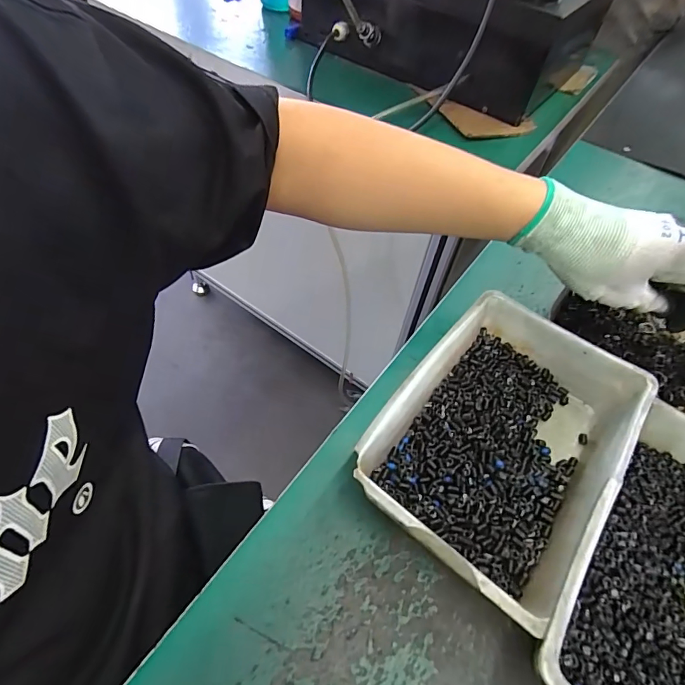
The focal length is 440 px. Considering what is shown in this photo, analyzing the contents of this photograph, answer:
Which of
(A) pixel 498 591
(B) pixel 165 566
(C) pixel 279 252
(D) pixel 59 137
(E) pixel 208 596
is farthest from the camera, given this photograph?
(C) pixel 279 252

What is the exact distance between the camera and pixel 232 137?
0.259 meters

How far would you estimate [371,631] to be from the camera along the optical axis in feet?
0.854

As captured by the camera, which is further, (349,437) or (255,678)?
(349,437)

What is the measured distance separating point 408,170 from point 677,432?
26.7 centimetres

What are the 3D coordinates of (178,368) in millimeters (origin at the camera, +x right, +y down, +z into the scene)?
(-428, 67, 1141)

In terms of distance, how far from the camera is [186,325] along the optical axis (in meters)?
1.173

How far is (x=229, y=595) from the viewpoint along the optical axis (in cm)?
26.7

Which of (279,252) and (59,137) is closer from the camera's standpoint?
(59,137)

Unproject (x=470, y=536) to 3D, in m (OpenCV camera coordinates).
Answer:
(0.082, 0.125, 0.282)

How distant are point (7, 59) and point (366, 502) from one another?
0.971 feet

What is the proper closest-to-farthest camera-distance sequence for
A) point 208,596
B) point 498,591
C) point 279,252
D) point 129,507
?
point 498,591 → point 208,596 → point 129,507 → point 279,252

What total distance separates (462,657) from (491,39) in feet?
2.119

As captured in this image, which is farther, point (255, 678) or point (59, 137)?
point (255, 678)

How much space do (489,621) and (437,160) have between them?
307 millimetres

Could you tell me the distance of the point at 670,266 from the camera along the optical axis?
307 mm

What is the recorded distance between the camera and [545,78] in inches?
26.66

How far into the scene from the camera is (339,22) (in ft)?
2.104

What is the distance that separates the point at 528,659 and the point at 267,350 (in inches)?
38.85

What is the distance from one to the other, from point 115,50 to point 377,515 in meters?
0.307

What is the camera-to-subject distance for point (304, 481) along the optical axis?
0.311 metres

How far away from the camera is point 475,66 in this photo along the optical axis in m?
0.575

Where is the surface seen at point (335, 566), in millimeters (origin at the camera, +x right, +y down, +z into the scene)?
(-4, 143, 280)
